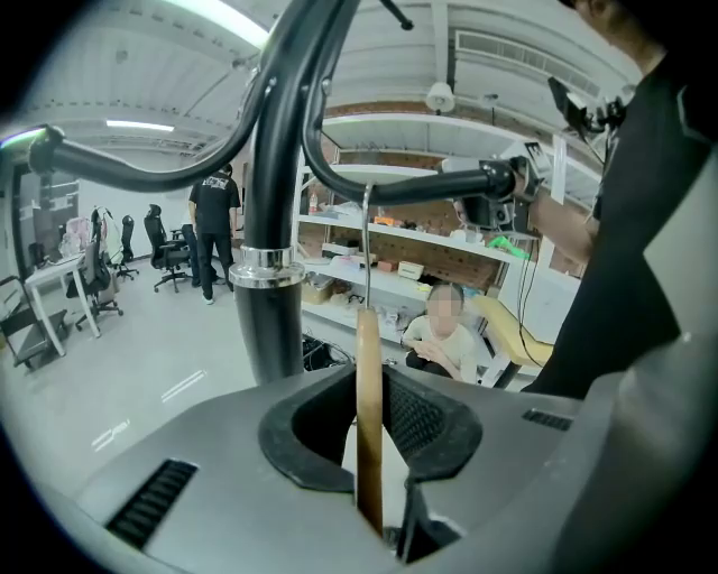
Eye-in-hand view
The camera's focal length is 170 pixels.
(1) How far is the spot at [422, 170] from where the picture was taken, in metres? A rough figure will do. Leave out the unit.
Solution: 1.0
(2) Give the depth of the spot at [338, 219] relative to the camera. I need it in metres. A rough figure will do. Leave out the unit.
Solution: 1.3
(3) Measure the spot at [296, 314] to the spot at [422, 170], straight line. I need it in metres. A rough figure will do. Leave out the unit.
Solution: 1.3
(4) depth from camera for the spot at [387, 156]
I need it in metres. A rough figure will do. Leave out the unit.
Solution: 1.5
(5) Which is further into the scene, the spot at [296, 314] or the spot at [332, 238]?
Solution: spot at [332, 238]
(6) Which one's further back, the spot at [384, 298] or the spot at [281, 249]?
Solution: spot at [384, 298]
